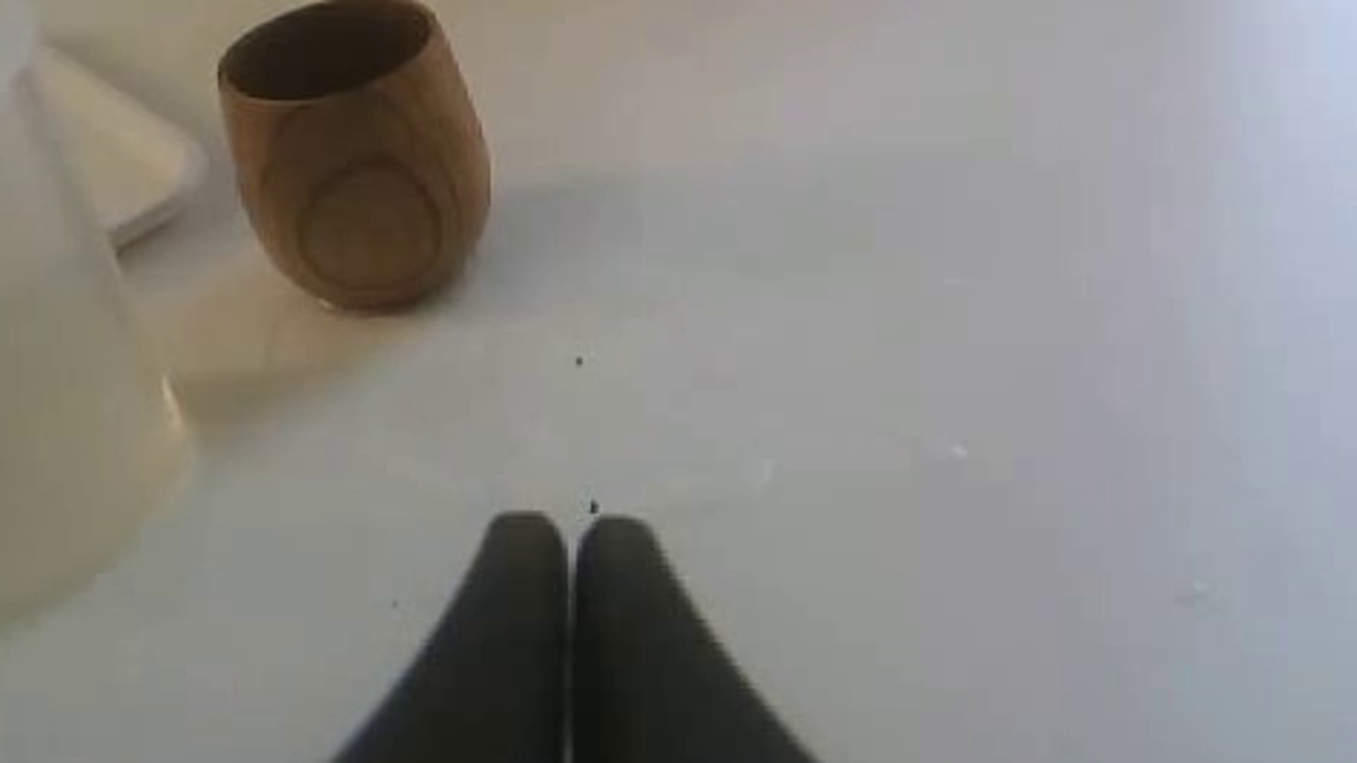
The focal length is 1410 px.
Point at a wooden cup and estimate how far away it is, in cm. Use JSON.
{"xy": [345, 101], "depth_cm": 41.4}
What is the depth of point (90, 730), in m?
0.347
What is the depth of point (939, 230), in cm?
44.9
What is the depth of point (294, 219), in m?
0.437
